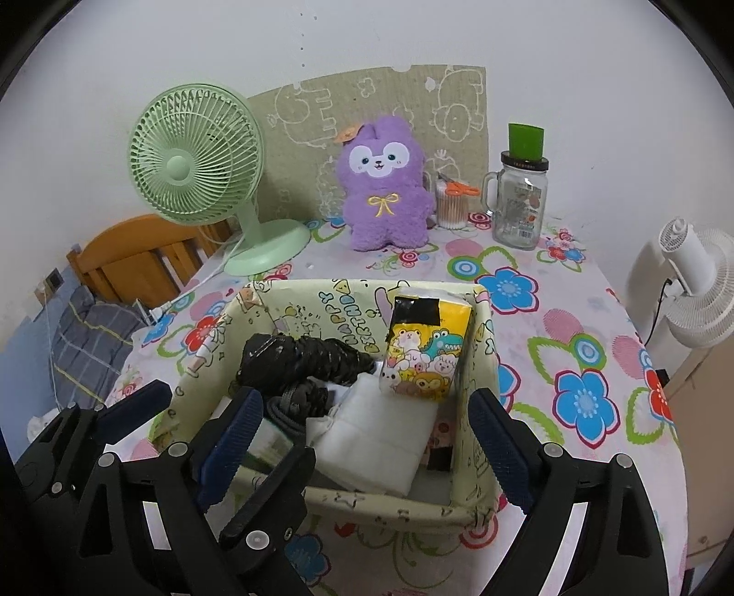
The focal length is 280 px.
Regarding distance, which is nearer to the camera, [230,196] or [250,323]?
[250,323]

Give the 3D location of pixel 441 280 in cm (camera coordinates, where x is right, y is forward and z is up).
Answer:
(9.8, 35.2, 4.3)

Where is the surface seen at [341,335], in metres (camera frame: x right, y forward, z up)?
(-0.020, 0.241, -0.018)

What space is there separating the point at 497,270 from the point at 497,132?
262 millimetres

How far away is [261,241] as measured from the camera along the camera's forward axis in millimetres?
469

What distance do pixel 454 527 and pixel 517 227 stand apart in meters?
0.391

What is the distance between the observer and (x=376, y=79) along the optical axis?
1.148 feet

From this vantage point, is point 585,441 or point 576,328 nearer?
point 585,441

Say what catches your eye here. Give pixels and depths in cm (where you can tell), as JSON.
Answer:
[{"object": "purple plush", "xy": [386, 184], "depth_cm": 37.5}, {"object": "white fan", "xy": [697, 284]}, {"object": "pale yellow cartoon-print box", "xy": [376, 502], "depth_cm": 10.0}, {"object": "green desk fan", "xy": [202, 174], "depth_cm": 28.5}, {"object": "yellow cartoon tissue pack", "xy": [427, 349], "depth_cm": 18.4}, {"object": "cotton-swab cup", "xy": [452, 202], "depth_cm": 41.4}]

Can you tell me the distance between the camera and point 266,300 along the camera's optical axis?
23.7cm

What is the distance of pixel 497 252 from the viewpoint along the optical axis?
0.382 metres

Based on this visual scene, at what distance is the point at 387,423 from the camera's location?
0.180 meters

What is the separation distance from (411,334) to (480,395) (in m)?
0.085

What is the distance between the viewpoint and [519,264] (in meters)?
0.355

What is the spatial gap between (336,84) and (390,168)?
0.199m

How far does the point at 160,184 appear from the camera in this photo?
284mm

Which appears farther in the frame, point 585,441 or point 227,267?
point 227,267

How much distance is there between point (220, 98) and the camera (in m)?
0.231
